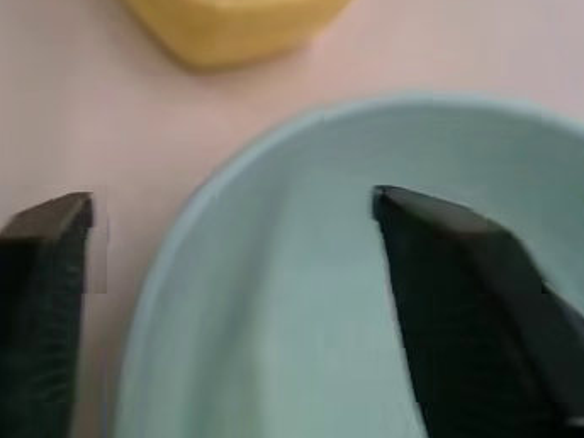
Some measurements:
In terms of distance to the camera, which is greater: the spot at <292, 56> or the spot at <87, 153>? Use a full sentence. Looking at the spot at <292, 56> and the spot at <87, 153>, the one further back is the spot at <292, 56>.
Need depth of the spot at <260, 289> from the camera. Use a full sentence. From where the picture was taken, the spot at <260, 289> is about 12.9 cm away.
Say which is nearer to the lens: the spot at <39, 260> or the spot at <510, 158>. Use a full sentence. Checking the spot at <39, 260> against the spot at <510, 158>, the one with less depth is the spot at <39, 260>.
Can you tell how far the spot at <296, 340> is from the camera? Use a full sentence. The camera is separated from the spot at <296, 340> by 13.1 cm.
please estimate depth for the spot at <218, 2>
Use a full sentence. The camera is separated from the spot at <218, 2> by 14.7 cm.
